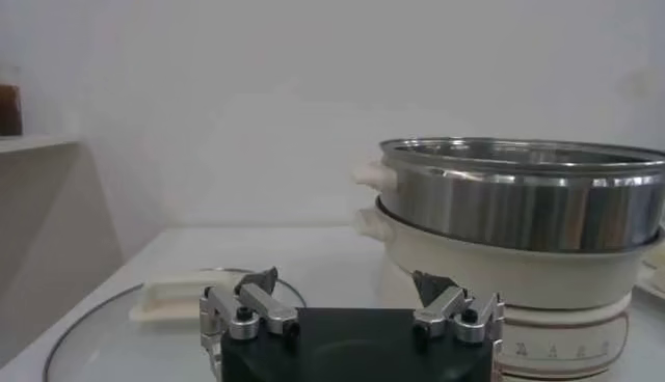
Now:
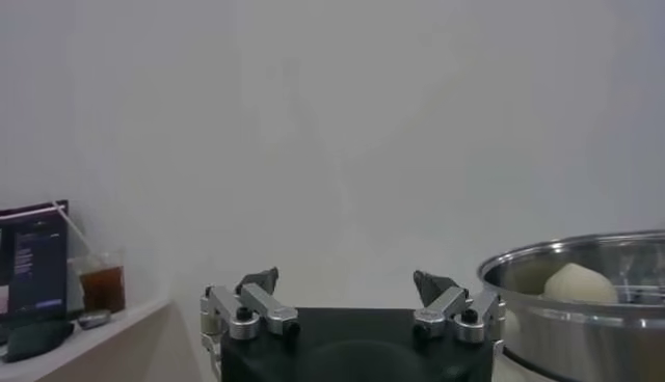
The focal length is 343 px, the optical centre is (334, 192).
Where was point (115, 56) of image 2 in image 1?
out of view
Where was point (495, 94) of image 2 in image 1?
out of view
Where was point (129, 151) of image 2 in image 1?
out of view
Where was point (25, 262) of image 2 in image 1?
out of view
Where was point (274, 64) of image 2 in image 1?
out of view
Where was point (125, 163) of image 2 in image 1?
out of view
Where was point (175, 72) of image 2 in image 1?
out of view
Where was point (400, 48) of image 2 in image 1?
out of view
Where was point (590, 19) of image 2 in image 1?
out of view
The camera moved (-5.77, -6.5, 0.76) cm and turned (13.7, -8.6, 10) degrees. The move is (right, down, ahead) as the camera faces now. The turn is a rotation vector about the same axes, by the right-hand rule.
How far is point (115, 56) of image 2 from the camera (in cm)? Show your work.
Match in image 1: out of view, so can't triangulate
Depth by eye ≈ 75.4 cm
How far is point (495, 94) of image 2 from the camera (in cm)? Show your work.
Match in image 1: out of view, so can't triangulate
Depth by eye ≈ 69.4 cm
